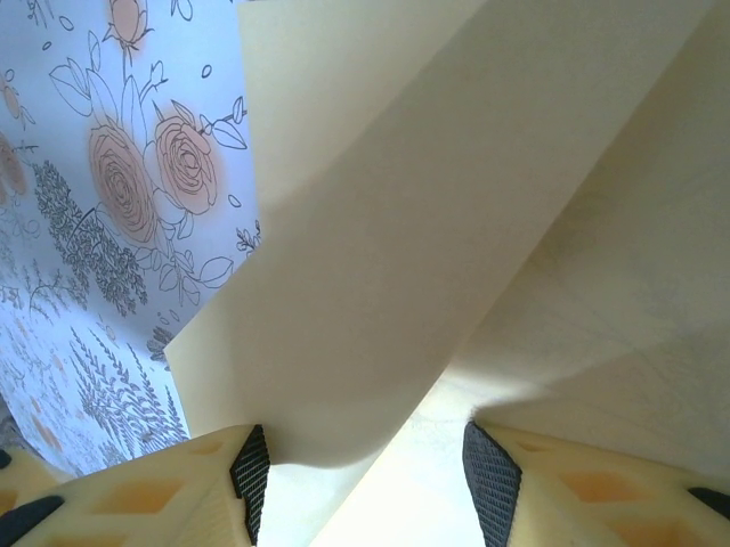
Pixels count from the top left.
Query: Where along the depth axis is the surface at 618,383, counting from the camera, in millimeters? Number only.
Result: 69
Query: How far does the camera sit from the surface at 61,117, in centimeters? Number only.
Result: 15.3
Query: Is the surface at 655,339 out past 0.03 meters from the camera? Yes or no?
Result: Yes.
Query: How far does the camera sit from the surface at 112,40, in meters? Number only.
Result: 0.117
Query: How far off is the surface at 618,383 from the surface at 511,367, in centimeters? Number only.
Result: 1.7
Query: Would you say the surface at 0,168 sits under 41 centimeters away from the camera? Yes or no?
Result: Yes.
